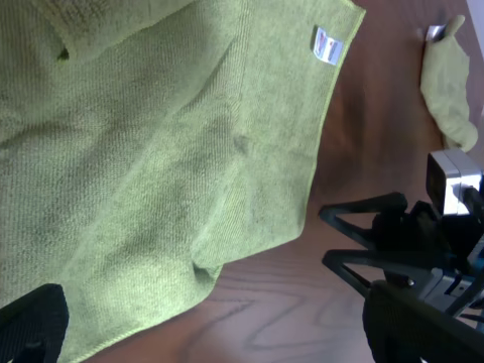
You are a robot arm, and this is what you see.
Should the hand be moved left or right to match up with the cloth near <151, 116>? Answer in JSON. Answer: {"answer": "left"}
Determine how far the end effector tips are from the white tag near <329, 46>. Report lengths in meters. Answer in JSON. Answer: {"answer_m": 0.300}
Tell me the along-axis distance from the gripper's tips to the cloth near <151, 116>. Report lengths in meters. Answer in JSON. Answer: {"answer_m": 0.128}
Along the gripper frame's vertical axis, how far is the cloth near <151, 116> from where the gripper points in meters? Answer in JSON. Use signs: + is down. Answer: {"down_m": -0.020}
